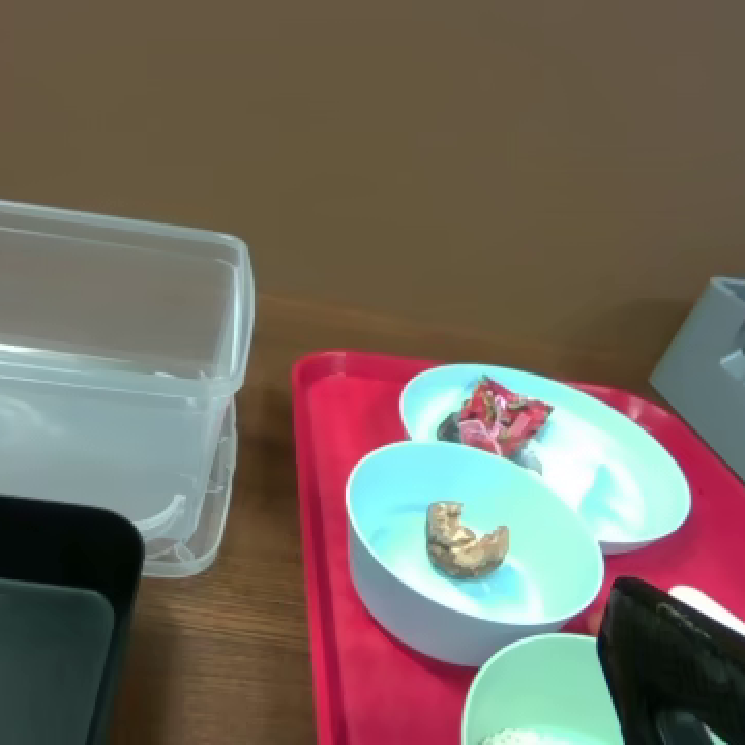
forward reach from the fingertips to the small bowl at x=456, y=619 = 13.0 centimetres.
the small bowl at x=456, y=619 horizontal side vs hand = Right.
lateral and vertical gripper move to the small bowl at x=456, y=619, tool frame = 7.2 centimetres right, 13.7 centimetres down.
